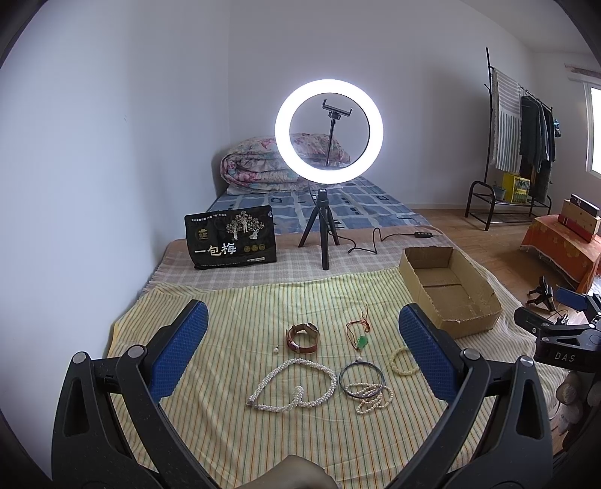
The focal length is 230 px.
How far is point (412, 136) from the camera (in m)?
1.667
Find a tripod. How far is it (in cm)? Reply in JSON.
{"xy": [326, 211], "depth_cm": 59.8}
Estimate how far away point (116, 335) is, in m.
0.325
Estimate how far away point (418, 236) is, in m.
0.731
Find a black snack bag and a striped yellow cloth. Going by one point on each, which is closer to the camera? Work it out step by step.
Black snack bag: at (232, 237), depth ≈ 57.7 cm
Striped yellow cloth: at (233, 331), depth ≈ 39.1 cm
Compare the depths: 39.1 < 57.7
Closer: striped yellow cloth
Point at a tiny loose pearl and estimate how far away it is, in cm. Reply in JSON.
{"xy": [276, 351], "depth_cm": 35.5}
